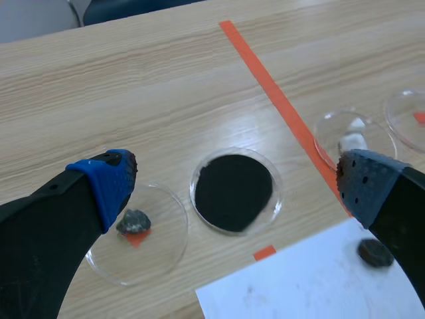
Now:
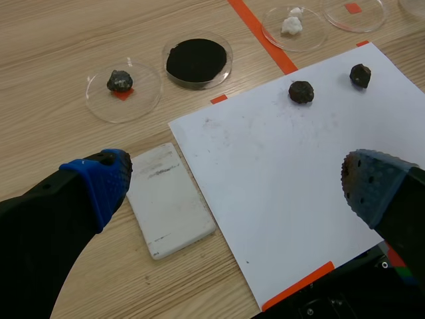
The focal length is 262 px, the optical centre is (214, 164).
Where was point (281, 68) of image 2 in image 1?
[344, 205]
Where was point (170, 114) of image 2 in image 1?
[199, 275]
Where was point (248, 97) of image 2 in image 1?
[304, 252]
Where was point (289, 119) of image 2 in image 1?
[362, 295]
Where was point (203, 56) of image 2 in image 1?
[243, 183]
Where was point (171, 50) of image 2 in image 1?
[202, 170]
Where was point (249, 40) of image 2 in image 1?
[300, 160]
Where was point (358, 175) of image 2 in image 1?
on the gripper
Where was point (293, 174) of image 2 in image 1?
out of view
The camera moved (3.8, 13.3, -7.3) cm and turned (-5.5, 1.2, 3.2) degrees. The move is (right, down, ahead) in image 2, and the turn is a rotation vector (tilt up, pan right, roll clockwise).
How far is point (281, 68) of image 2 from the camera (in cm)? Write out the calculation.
In image 1: (344, 205)
Lens distortion: small
With the camera's turn undone = (344, 205) rotated by (5.5, -1.2, -3.2) degrees = (337, 172)
Disparity in y = 172 − 68 = 104 px
Pixels from centre = 172 − 164 = 8 px
Depth = (focal length × move down − pixels from centre × move ahead) / disparity = (262 × 13.3 − 8 × (-7.3)) / 104 = (3484.6 − (-58.4)) / 104 = 3543 / 104 = 34.1 cm
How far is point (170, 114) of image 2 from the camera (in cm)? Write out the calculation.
In image 1: (199, 275)
Lens distortion: small
With the camera's turn undone = (199, 275) rotated by (5.5, -1.2, -3.2) degrees = (199, 247)
Disparity in y = 247 − 114 = 133 px
Pixels from centre = 247 − 164 = 83 px
Depth = (focal length × move down − pixels from centre × move ahead) / disparity = (262 × 13.3 − 83 × (-7.3)) / 133 = (3484.6 − (-605.9)) / 133 = 4090.5 / 133 = 30.8 cm
